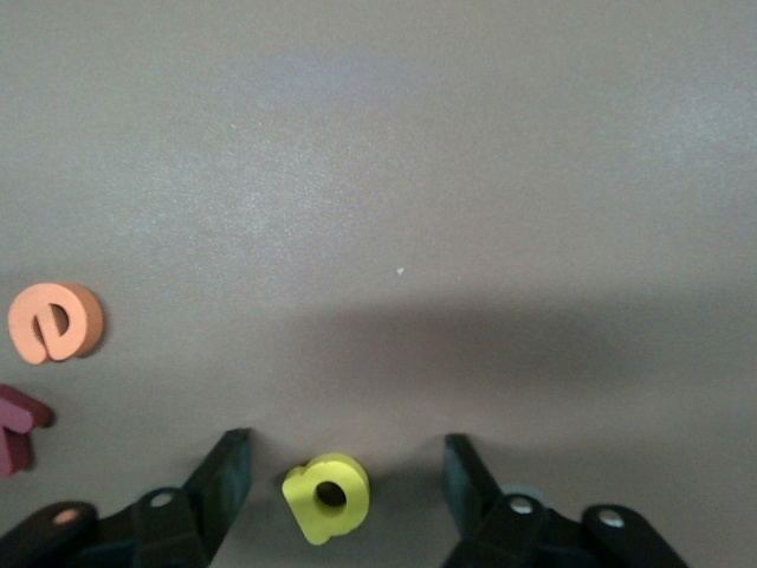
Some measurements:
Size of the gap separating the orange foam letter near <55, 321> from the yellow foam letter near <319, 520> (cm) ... 7.5cm
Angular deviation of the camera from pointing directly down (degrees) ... 3 degrees
